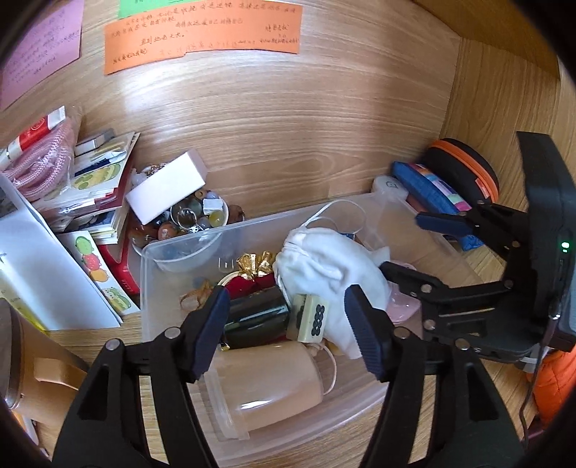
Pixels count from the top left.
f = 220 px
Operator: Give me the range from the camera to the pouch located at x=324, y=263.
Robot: 15.8 centimeters
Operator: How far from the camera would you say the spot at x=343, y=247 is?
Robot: 15.6 centimeters
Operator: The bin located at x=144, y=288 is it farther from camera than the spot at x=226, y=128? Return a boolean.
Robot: false
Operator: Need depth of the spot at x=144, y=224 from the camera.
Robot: 17.3 centimeters
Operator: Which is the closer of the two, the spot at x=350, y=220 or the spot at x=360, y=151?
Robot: the spot at x=350, y=220
